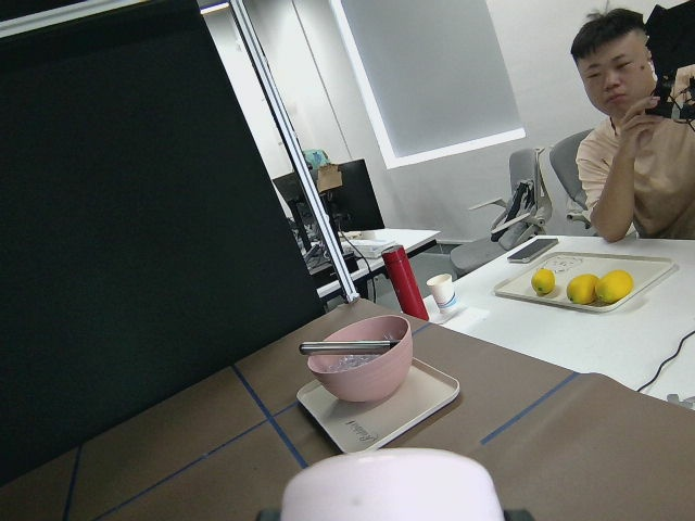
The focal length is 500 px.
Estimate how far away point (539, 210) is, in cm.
252.6
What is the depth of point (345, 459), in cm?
12.6
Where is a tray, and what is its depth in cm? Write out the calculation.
Position in the image: (361, 428)
Endpoints: (317, 420), (459, 389)
Size in the image = √((459 - 317)² + (420 - 389)²) = 145 px
Real size ≈ 25.4 cm
Distance = focal length × real size / size in the image = 500 × 25.4 / 145 = 87.6 cm
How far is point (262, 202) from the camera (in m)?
1.391
